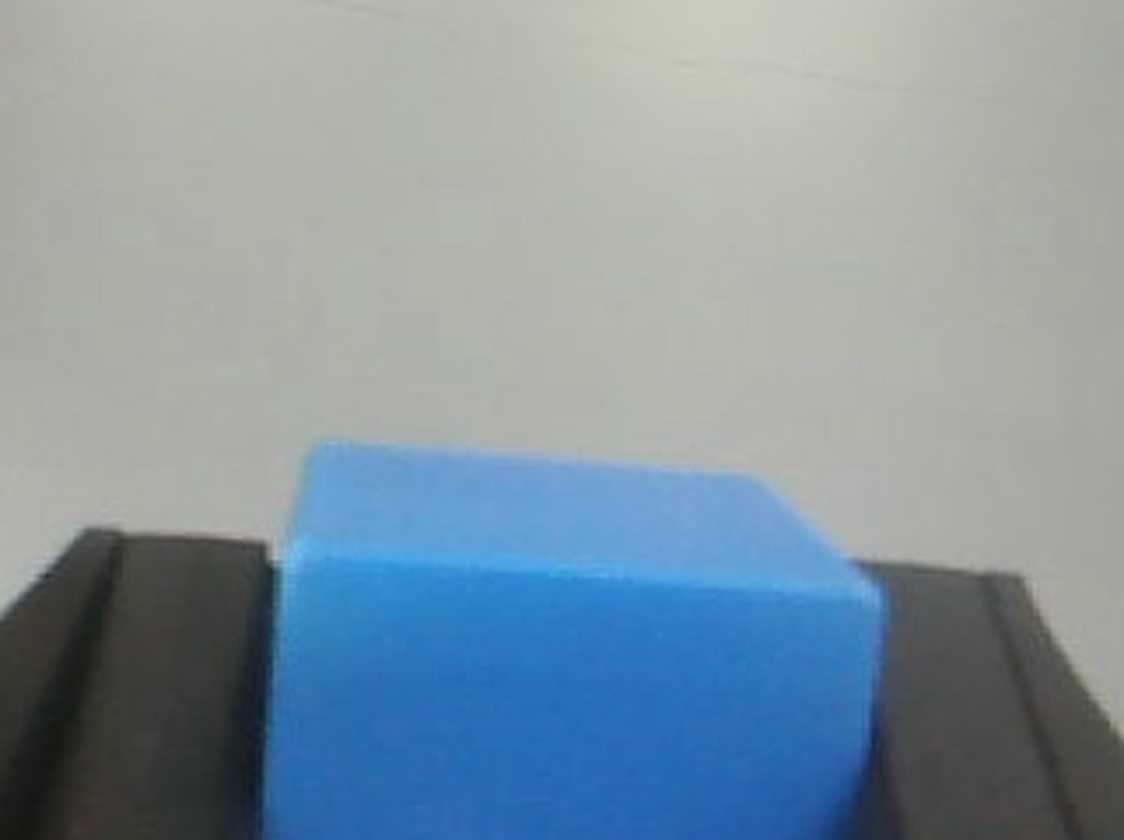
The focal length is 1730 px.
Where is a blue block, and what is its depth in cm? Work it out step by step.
Location: (576, 691)
Edges: (267, 783), (847, 827)
Span in the image = sqrt((847 - 267)^2 + (827 - 783)^2) = 582 px
Physical span ≈ 3.4 cm
Depth = focal length * physical span / span in the image = 1730 * 3.4 / 582 = 10.1 cm
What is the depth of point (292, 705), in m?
0.100
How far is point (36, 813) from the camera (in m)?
0.089
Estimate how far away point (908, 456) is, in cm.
141.7
